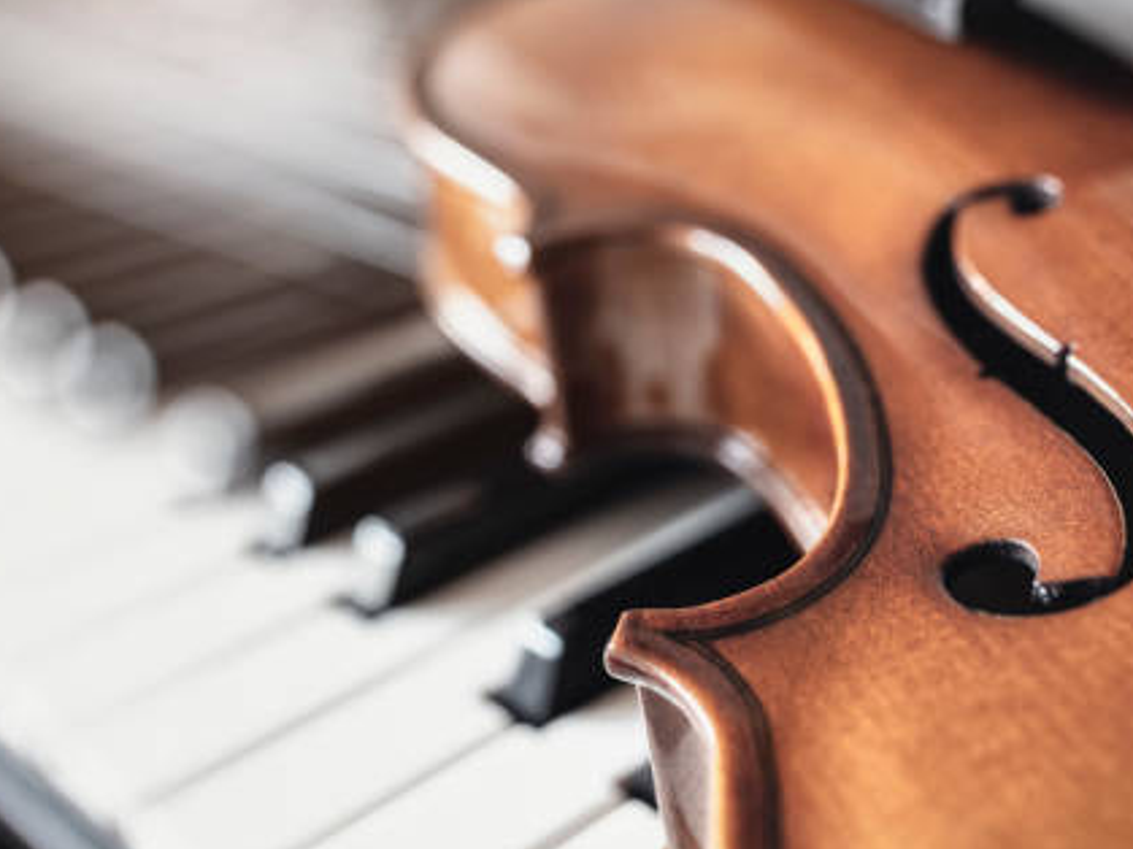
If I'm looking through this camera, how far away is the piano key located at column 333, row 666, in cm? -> 32.9 centimetres
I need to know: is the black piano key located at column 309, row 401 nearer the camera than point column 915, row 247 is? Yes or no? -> No
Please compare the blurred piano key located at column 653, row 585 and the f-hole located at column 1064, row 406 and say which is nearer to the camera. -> The f-hole
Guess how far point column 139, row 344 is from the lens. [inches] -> 16.9 inches
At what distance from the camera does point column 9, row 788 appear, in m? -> 0.335 metres
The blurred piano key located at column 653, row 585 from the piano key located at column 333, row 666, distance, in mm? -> 58 millimetres
